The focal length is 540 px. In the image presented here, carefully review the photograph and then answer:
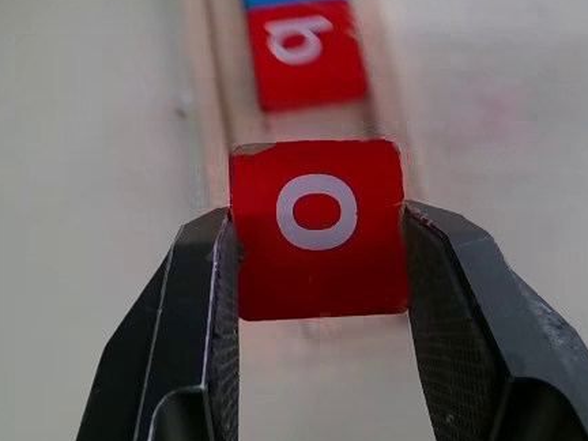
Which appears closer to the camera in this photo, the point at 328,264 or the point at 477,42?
the point at 328,264

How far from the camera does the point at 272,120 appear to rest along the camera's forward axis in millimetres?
145

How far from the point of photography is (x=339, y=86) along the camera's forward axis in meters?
0.145

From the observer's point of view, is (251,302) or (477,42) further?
(477,42)

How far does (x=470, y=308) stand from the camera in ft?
0.218

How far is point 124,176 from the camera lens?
0.140m

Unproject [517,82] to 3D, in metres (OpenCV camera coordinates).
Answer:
(0.065, -0.040, 0.155)

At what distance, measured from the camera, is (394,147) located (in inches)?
3.83

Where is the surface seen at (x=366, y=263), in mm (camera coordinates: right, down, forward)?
(13, 8, 97)

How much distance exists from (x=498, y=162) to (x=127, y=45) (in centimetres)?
10.9

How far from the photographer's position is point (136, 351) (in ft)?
0.204

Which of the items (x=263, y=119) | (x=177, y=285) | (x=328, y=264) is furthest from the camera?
(x=263, y=119)

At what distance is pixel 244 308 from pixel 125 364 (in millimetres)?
39

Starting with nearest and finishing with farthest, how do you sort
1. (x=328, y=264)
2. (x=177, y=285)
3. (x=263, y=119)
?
(x=177, y=285) < (x=328, y=264) < (x=263, y=119)

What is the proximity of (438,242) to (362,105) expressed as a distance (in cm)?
7.8

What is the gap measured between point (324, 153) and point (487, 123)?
0.076 m

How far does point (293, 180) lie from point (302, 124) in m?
0.054

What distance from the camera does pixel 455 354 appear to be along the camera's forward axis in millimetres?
71

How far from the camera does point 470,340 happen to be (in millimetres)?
66

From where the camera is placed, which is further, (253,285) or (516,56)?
(516,56)

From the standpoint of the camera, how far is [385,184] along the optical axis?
0.317 ft

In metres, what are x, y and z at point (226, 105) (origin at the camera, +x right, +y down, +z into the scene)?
(-0.018, -0.031, 0.144)
